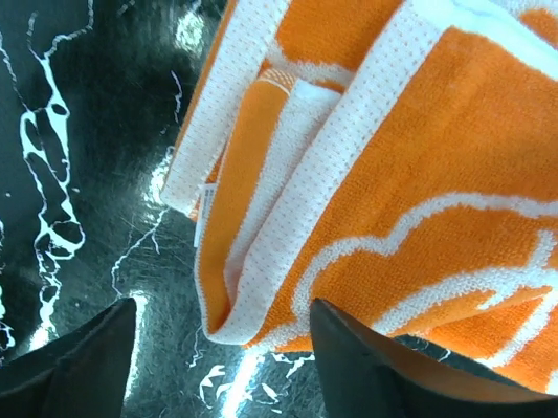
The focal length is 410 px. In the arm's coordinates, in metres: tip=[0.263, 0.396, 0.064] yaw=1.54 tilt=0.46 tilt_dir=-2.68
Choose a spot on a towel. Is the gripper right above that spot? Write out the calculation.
Towel: at (382, 165)
Where the gripper would land: (223, 307)
Gap right in the picture ≈ 0.051 m
Gap up in the picture ≈ 0.048 m
Picture right, in the arm's axes = (cos(yaw), sin(yaw)) = (cos(1.54), sin(1.54)) = (0.031, 1.000)
Picture up, in the arm's axes = (-sin(yaw), cos(yaw)) = (-1.000, 0.031)
Move = gap right × picture right + gap up × picture up = 0.051 × (0.031, 1.000) + 0.048 × (-1.000, 0.031) = (-0.046, 0.052) m
Target = tip + move = (0.263, 0.396) + (-0.046, 0.052) = (0.217, 0.448) m
Distance to move = √((-0.046)² + 0.052²) = 0.069 m
Lined up (within 0.02 m)? 0.069 ≥ 0.02, so no
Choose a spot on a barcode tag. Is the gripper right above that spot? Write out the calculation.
Barcode tag: at (209, 188)
Where the gripper would land: (223, 307)
Gap right in the picture ≈ -0.012 m
Gap up in the picture ≈ 0.035 m
Picture right, in the arm's axes = (cos(yaw), sin(yaw)) = (cos(1.54), sin(1.54)) = (0.031, 1.000)
Picture up, in the arm's axes = (-sin(yaw), cos(yaw)) = (-1.000, 0.031)
Move = gap right × picture right + gap up × picture up = -0.012 × (0.031, 1.000) + 0.035 × (-1.000, 0.031) = (-0.035, -0.011) m
Target = tip + move = (0.263, 0.396) + (-0.035, -0.011) = (0.228, 0.385) m
Distance to move = √((-0.035)² + (-0.011)²) = 0.037 m
Lined up (within 0.02 m)? 0.037 ≥ 0.02, so no
